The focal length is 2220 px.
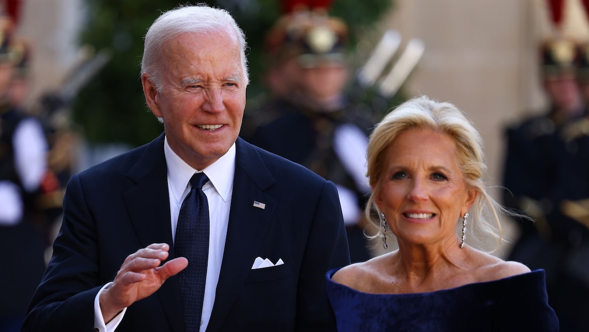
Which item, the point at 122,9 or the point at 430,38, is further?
the point at 430,38

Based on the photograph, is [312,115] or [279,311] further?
[312,115]

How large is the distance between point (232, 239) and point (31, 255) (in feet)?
27.9

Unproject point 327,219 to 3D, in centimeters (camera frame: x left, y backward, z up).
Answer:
(-10, -690, -16)

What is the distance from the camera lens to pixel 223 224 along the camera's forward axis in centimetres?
686

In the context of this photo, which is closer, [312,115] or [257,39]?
[312,115]

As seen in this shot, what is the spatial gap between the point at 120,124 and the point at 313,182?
44.0 feet

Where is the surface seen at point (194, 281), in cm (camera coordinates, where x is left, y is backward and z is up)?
(30, -666, -35)

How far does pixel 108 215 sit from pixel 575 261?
1110 centimetres

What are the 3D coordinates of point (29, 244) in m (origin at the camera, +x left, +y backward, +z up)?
(1.80, -15.10, -0.53)

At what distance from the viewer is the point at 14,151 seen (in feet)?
50.9

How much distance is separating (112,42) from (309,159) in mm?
5346

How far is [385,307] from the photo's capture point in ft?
22.2

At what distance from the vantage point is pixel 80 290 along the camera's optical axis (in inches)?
263

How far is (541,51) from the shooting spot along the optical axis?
66.2ft

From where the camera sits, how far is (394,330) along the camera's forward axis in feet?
22.0

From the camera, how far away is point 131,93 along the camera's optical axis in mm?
20312

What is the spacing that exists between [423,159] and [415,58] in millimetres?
14614

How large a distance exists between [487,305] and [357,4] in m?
14.0

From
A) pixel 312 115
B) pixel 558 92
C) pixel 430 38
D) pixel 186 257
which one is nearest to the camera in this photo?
pixel 186 257

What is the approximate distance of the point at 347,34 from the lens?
1984cm

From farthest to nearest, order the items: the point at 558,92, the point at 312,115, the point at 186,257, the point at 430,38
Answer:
1. the point at 430,38
2. the point at 558,92
3. the point at 312,115
4. the point at 186,257

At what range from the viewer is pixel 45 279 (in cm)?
680
